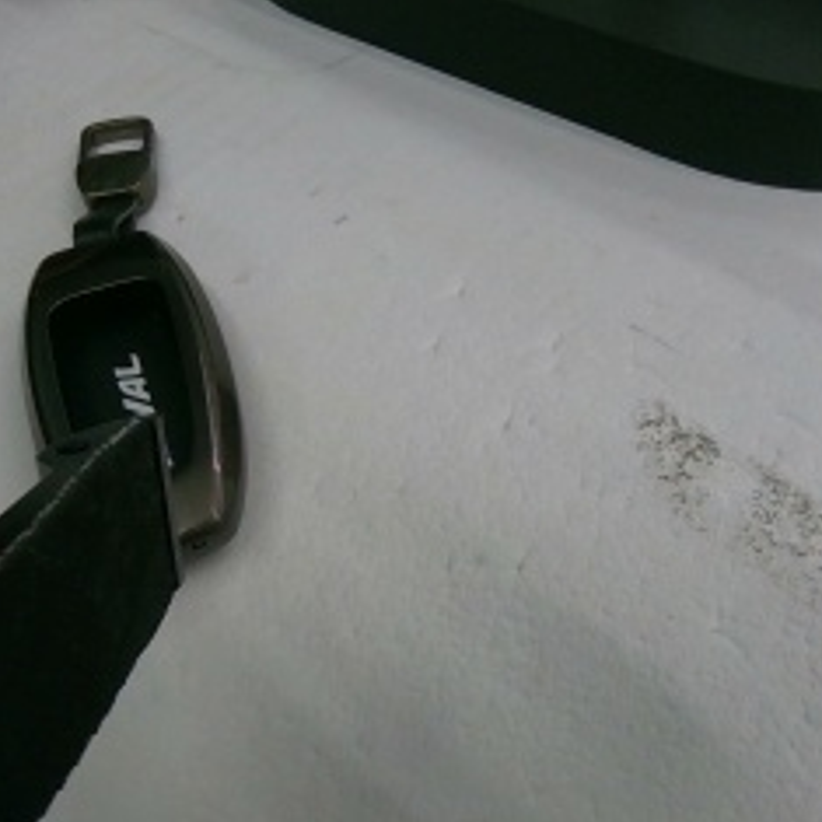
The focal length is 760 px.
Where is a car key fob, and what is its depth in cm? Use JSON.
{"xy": [124, 344], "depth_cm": 16.9}
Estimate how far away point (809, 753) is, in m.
0.125
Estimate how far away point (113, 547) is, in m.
0.077
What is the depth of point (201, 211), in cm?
21.0
